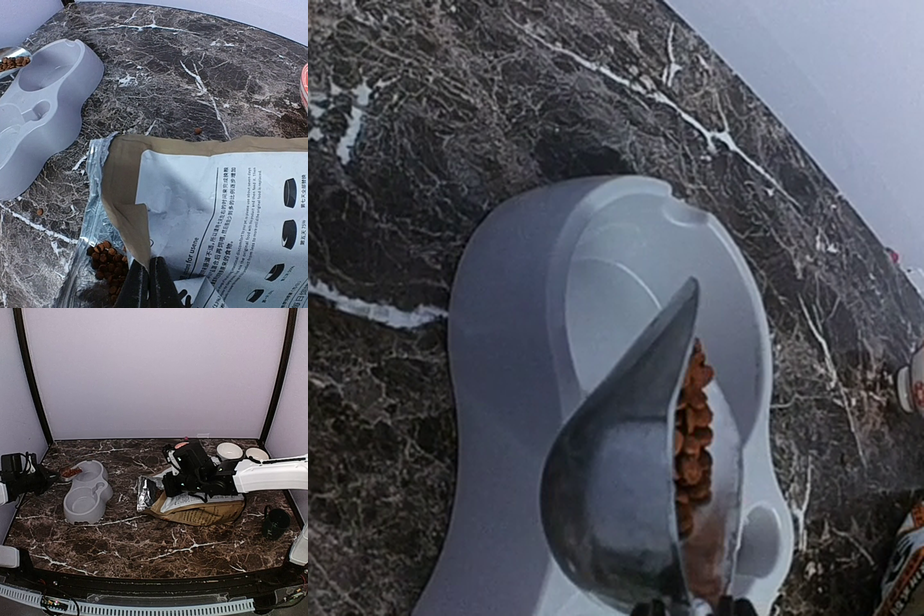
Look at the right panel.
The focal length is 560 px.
Q: How much distance separates the camera from the spot at pixel [328, 161] (millimeters)? Leave out the unit.
A: 190
Q: distance camera the metal scoop at pixel [613, 479]
Give it in millimeters. Leave out the unit.
A: 100
Q: Find the distance between the spot at pixel [827, 107] and the camera. Give it in millimeters. Leave out the unit.
A: 485
Q: the spot at pixel [385, 438] further from lens than the spot at pixel [666, 20]
A: No.
Q: How far from the camera would you say the spot at pixel [533, 358] is (millimeters)? Leave out the unit.
A: 185
Q: So how far away from us is the spot at pixel [911, 198] in this picture (millimeters)? Leave out the unit.
A: 569
Q: How far is the spot at pixel [444, 554] from me, looking through this camera (millimeters)? Leave out the unit.
A: 183
